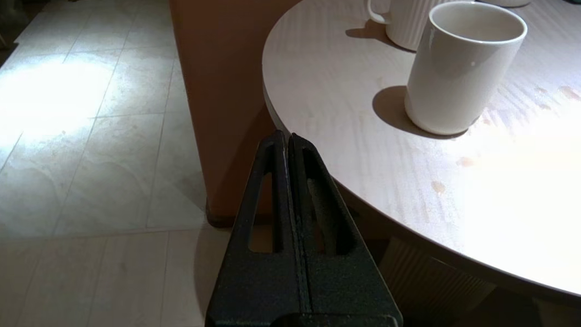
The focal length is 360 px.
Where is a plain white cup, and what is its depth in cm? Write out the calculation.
Pixel: (453, 84)
Edges: (424, 129), (487, 4)
Apparent span = √((487 − 424)² + (129 − 4)²) = 140 px
Real span ≈ 12.9 cm
Distance = focal length × real span ÷ apparent span = 360 × 12.9 ÷ 140 = 33.2 cm
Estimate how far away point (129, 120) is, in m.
1.536
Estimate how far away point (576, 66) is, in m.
0.450
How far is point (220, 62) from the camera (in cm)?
79.4
